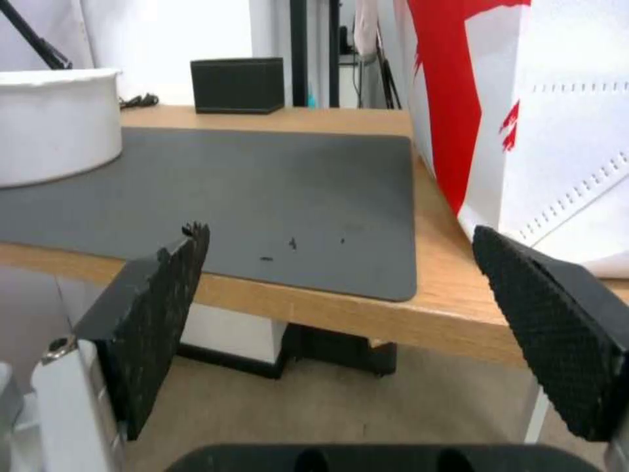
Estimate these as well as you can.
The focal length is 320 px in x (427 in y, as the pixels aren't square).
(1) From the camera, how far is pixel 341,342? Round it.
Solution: 123 centimetres
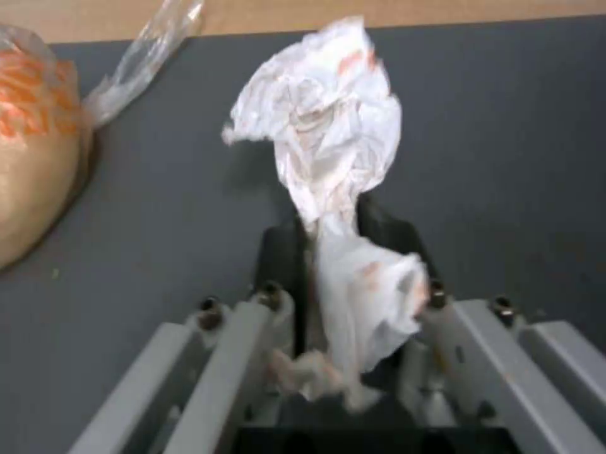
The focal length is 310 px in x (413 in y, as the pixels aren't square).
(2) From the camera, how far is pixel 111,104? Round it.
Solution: 16 centimetres
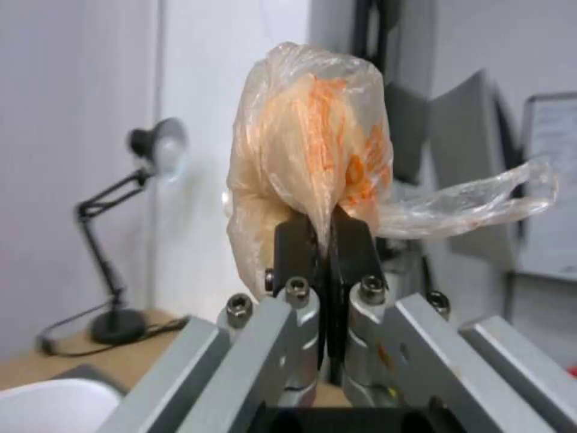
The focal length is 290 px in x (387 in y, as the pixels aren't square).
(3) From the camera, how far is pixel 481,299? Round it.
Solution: 240 centimetres
